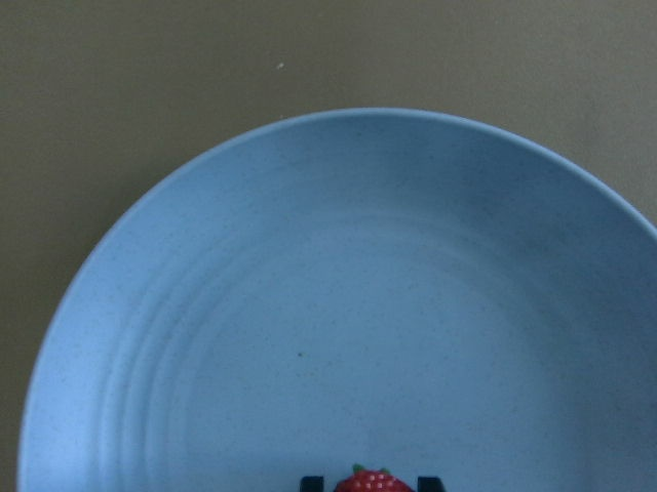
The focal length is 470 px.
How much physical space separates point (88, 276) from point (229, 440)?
0.078 metres

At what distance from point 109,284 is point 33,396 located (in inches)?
1.71

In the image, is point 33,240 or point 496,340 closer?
point 496,340

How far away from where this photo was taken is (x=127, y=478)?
170 millimetres

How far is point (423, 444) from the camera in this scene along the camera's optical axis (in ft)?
0.554

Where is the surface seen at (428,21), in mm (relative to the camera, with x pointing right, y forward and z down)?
(40, 192, -91)

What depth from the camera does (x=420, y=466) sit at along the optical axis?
168mm

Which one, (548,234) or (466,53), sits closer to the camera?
(548,234)

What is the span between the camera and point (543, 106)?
0.181m

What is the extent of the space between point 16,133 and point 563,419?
0.248 m

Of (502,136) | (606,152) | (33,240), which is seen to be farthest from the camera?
(33,240)

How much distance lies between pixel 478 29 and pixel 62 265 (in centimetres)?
19.5

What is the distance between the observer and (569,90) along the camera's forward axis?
18.1 centimetres

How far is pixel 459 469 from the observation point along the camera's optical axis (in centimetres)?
16.6

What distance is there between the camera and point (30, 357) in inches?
7.58

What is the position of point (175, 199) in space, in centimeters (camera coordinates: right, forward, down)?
(-5.4, 16.6, -1.6)

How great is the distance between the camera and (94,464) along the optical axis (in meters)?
0.167

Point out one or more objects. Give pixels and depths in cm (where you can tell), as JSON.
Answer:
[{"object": "strawberry", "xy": [373, 480]}, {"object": "plate", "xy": [359, 308], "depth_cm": 17.7}]
